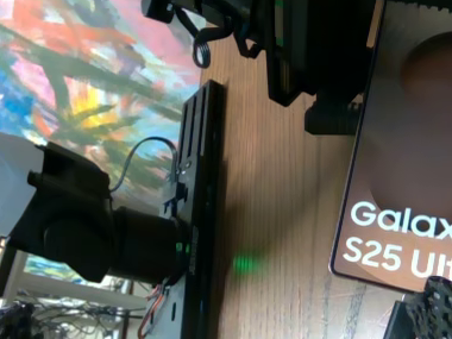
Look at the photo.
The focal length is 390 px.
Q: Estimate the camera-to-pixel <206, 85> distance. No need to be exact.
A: Approximately 0.45m
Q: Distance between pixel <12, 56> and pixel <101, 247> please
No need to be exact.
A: Approximately 0.88m
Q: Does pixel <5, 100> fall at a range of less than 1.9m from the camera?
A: Yes
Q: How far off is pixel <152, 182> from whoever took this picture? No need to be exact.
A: Approximately 1.50m
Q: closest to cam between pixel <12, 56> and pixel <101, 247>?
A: Pixel <101, 247>
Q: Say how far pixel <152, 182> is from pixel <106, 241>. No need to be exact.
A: Approximately 1.21m
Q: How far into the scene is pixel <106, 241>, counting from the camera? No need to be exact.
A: Approximately 0.30m
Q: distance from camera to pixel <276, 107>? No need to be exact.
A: Approximately 0.36m
